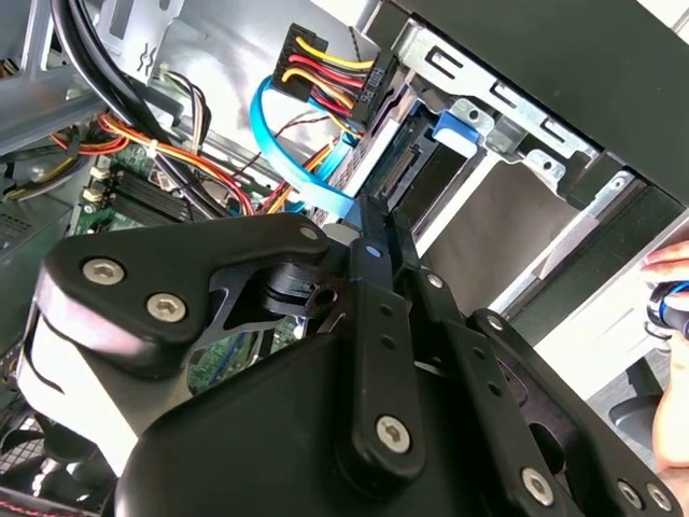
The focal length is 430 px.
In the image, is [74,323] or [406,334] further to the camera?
[406,334]

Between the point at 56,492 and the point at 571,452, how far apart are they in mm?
370

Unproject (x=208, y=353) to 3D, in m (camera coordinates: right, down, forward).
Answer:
(-0.131, 0.094, 0.411)

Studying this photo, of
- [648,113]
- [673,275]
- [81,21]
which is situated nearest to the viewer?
[648,113]

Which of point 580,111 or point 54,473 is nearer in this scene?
point 580,111

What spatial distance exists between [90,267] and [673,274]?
1.350 feet

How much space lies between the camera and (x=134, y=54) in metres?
0.23

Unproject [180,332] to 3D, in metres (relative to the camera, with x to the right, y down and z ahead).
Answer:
(-0.027, 0.012, 0.070)

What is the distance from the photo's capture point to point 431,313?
4.26 inches

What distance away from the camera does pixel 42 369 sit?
3.07 inches

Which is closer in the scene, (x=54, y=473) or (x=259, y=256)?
(x=259, y=256)

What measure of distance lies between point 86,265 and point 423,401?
6.7cm

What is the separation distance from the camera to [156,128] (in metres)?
0.23

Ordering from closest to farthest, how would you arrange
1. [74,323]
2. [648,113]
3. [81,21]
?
1. [74,323]
2. [648,113]
3. [81,21]

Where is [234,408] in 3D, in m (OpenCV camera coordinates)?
(-0.017, 0.023, 0.065)

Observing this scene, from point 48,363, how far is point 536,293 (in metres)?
0.17

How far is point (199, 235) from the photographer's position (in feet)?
0.30

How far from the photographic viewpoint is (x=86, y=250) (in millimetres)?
75

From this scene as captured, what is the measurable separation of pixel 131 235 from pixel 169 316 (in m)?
0.02

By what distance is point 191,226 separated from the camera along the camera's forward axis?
94 mm

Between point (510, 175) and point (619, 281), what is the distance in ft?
0.63

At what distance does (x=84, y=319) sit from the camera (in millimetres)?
67

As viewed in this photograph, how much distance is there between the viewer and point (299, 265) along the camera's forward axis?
0.11 m
